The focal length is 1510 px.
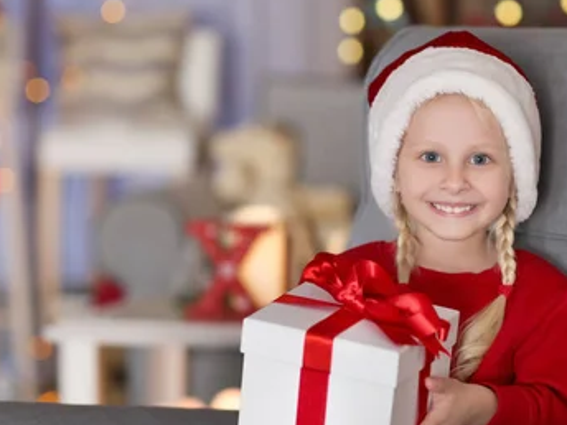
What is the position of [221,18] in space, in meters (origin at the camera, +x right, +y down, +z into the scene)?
(-0.23, -0.72, 5.69)

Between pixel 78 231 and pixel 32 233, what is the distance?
222 mm

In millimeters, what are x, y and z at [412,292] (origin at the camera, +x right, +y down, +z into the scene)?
(118, 73, 1380)

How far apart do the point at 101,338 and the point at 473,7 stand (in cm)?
357

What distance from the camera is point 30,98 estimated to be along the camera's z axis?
18.3ft

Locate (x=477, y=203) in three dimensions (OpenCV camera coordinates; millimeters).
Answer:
(197, -9, 1534)

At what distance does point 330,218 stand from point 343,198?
98mm

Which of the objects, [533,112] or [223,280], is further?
[223,280]

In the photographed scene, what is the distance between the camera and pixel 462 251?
5.21 feet

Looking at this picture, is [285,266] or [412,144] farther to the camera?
[285,266]

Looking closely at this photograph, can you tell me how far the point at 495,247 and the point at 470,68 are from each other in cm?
21

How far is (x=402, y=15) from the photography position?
577cm

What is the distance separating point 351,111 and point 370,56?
1.81 metres

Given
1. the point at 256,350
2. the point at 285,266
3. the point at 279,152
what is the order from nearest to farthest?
1. the point at 256,350
2. the point at 285,266
3. the point at 279,152

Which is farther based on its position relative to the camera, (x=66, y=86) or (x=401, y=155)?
(x=66, y=86)

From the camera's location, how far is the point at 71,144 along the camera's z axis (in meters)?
4.74

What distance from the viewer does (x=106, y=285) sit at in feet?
9.81

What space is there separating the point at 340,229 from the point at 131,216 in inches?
17.8

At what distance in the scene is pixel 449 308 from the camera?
1.47 meters

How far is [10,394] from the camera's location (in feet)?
13.0

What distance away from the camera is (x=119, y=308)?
2.61 meters

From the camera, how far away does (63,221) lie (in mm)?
5569

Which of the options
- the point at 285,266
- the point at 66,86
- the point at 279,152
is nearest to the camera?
the point at 285,266
